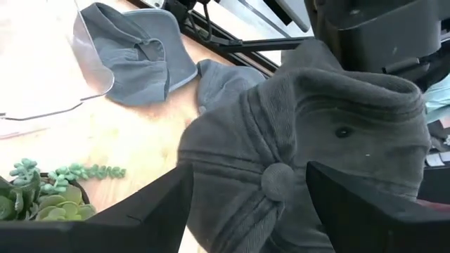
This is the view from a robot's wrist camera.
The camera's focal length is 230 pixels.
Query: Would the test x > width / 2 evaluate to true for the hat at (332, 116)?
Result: yes
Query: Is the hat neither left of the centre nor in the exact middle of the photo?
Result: yes
